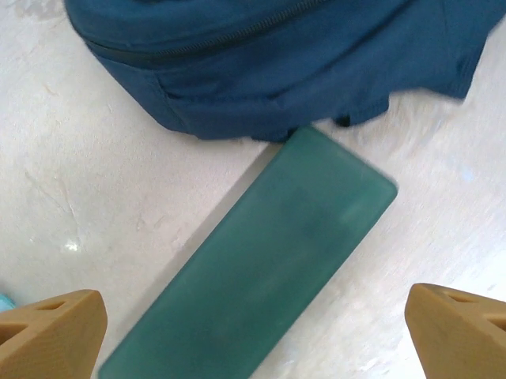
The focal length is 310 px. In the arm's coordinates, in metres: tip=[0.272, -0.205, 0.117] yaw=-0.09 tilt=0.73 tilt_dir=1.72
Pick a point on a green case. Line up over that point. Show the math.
Green case: pixel (261, 276)
Where the gripper would land: (281, 284)
Error right in the picture ≈ -0.011 m
Error up in the picture ≈ 0.004 m
Picture right, in the arm's axes = (cos(yaw), sin(yaw)) = (cos(-0.09), sin(-0.09)) = (0.996, -0.090)
Picture up, in the arm's axes = (-sin(yaw), cos(yaw)) = (0.090, 0.996)
Move = error right × picture right + error up × picture up = -0.011 × (0.996, -0.090) + 0.004 × (0.090, 0.996) = (-0.011, 0.005) m
New position = tip + move = (0.272, -0.205) + (-0.011, 0.005) = (0.261, -0.200) m
Length of the move = √((-0.011)² + 0.005²) = 0.012 m
Already lined up (within 0.02 m)? 0.012 < 0.02, so yes
